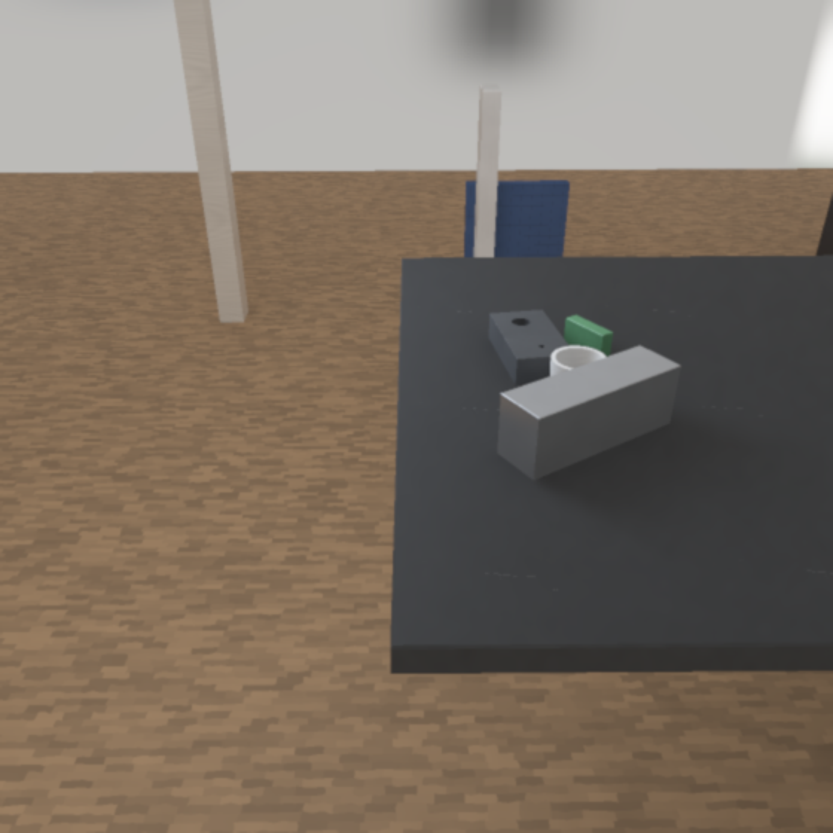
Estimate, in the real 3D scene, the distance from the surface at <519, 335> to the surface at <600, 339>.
Around 10 cm
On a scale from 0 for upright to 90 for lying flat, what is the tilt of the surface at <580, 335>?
Around 1°
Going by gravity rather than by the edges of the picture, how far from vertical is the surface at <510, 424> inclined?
Around 0°
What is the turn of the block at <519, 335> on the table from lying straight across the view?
Around 81°
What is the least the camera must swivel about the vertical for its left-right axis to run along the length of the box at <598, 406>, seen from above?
Around 33°
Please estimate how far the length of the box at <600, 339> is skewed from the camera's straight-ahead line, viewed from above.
Around 35°
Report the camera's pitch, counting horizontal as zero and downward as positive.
Around 31°
